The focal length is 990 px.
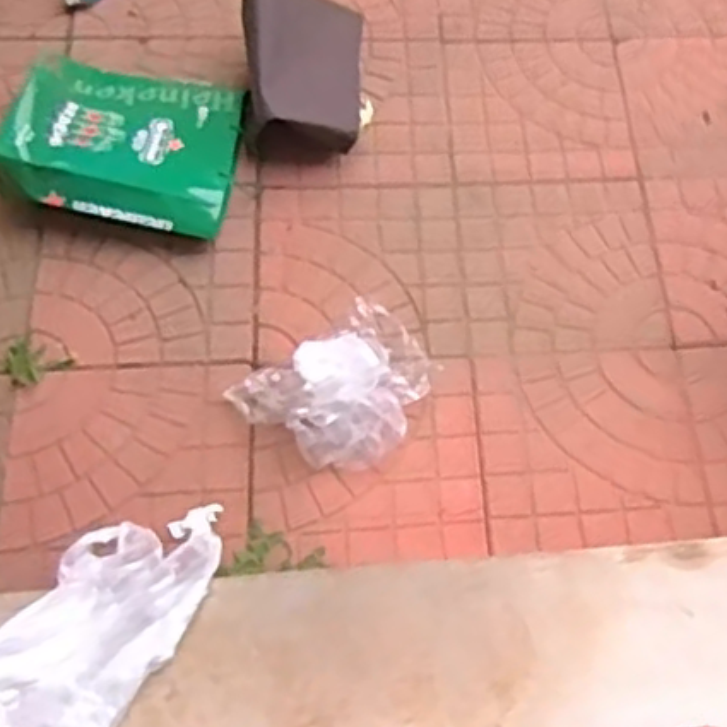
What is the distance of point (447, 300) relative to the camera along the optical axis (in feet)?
6.70

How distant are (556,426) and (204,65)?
45.67 inches

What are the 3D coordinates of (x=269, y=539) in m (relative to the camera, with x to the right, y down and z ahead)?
(-0.158, 0.305, 1.810)

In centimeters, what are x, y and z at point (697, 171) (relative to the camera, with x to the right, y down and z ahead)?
(75.9, -43.7, 216.7)

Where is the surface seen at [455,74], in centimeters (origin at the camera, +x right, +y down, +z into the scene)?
(22.4, -70.4, 236.8)

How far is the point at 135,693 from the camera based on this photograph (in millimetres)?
1510

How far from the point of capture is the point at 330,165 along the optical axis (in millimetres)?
2210

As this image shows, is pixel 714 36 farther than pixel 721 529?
Yes

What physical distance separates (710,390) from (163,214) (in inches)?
45.53

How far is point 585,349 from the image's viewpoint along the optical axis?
6.461ft

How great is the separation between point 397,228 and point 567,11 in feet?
2.76

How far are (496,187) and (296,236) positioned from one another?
458mm

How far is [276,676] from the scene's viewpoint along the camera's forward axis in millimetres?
1555

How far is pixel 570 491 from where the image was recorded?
1.83 meters

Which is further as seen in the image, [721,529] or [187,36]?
[187,36]

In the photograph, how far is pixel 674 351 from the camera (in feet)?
6.45

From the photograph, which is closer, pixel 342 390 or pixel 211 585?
pixel 211 585

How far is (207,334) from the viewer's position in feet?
6.52

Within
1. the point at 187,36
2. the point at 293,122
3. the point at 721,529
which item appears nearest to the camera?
the point at 721,529

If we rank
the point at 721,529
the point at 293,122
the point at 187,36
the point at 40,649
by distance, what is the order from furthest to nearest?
the point at 187,36 → the point at 293,122 → the point at 721,529 → the point at 40,649

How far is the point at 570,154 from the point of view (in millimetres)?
2222

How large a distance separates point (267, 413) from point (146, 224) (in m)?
0.49

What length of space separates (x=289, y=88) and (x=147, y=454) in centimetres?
81.8
